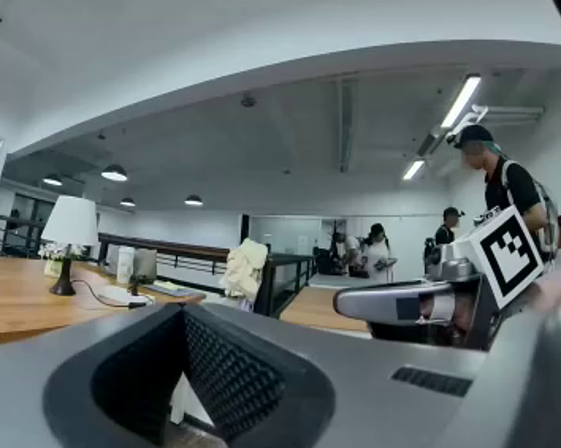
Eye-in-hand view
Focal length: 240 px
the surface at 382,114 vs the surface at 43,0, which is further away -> The surface at 382,114
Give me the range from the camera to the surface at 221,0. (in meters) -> Roughly 1.52 m
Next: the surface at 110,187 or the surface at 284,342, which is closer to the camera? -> The surface at 284,342
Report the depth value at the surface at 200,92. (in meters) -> Roughly 1.54 m
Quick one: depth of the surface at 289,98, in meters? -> Roughly 3.52 m
